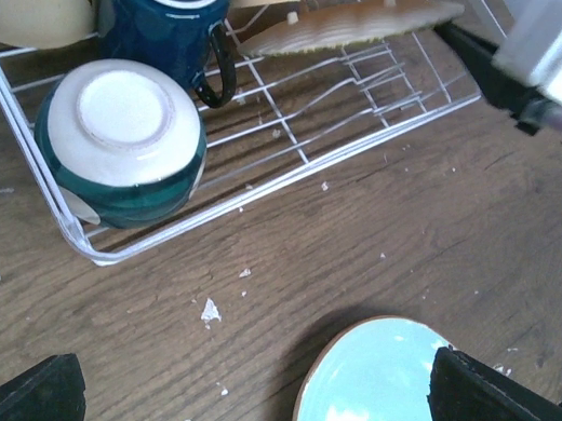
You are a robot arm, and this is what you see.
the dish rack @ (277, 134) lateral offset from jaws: 0.8 inches right
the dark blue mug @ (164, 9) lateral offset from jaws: 2.2 inches left
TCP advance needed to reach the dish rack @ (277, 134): 12.5 inches
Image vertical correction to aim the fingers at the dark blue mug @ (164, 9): up
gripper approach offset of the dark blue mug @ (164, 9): 8.6 inches
